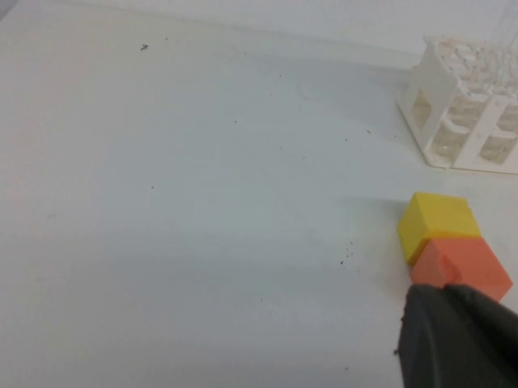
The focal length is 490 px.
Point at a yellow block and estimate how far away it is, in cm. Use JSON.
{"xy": [432, 216], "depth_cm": 31.9}
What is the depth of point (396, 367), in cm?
26.7
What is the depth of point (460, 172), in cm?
42.7
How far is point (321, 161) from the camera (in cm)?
40.9
